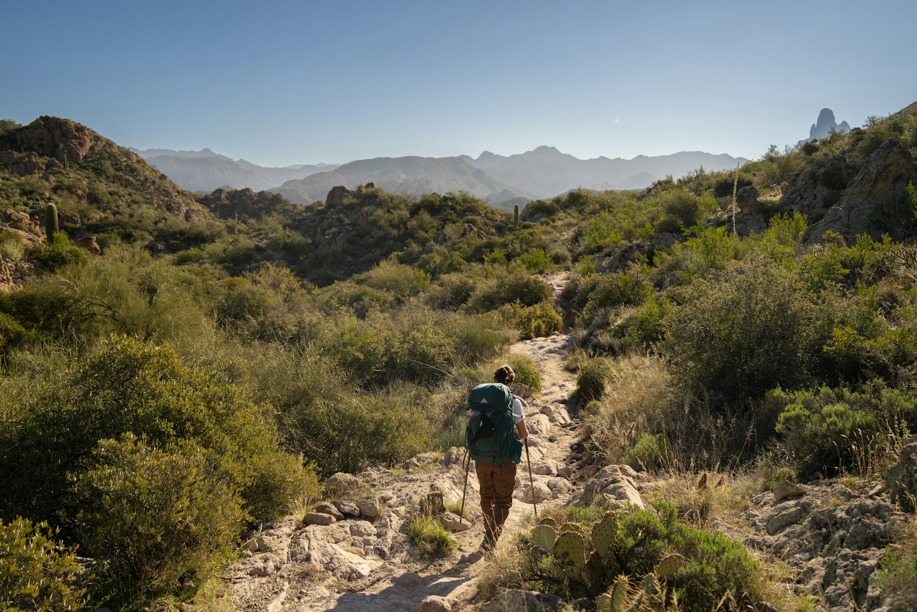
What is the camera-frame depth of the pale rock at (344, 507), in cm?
487.9
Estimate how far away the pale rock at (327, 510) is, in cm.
477.3
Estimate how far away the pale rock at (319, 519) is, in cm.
458.6
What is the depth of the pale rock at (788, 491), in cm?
363.7
